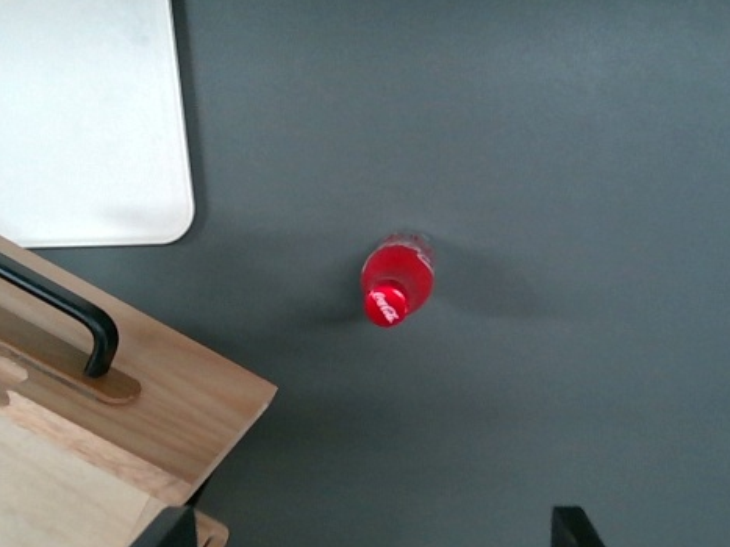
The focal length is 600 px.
the red bottle located at [396, 280] camera depth: 394 millimeters
the surface at [114, 22] distance from viewpoint: 549 millimeters
the surface at [302, 25] distance from lens: 530 millimeters
line length the red bottle located at [396, 280] to the pale tray located at [39, 83]: 395 millimeters
sensor-to-pale tray located at [39, 83] distance: 566 millimeters
sensor-to-surface at [450, 466] distance: 585 millimeters
